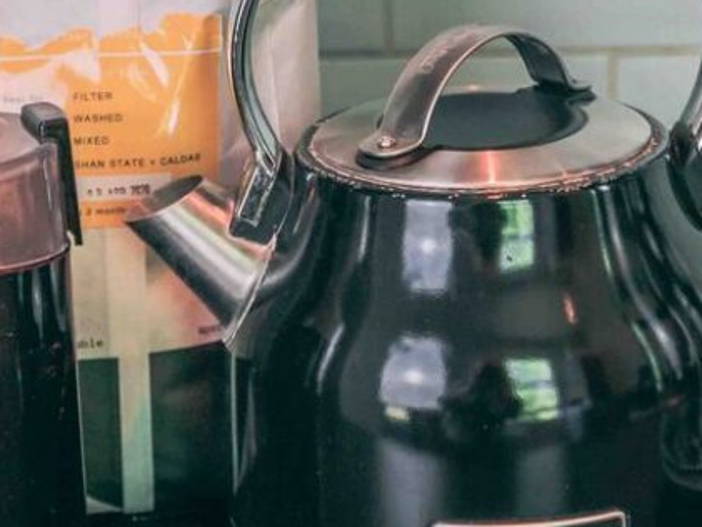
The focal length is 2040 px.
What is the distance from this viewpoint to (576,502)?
70 centimetres

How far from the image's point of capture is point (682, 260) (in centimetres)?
74

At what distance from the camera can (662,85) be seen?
105cm

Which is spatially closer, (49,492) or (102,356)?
(49,492)

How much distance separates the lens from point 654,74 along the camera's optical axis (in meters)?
1.05

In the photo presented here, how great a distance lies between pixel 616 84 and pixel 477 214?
37 cm

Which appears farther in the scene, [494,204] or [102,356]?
[102,356]

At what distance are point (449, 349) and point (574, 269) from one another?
53 millimetres

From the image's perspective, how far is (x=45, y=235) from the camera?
69 cm

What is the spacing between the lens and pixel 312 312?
2.38ft

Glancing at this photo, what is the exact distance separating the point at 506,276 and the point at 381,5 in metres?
0.37

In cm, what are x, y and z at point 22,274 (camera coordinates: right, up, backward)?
(-11, 0, -68)

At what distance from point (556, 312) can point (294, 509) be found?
12cm

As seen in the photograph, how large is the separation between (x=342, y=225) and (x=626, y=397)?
0.38ft

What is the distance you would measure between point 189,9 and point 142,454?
19 cm

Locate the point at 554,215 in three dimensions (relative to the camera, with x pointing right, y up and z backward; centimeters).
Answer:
(7, 2, -70)

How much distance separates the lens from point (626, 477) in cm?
70

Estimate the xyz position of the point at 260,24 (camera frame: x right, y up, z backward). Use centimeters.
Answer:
(-4, 10, -83)

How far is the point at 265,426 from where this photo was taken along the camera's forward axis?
741 millimetres

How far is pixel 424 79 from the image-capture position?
0.73 metres
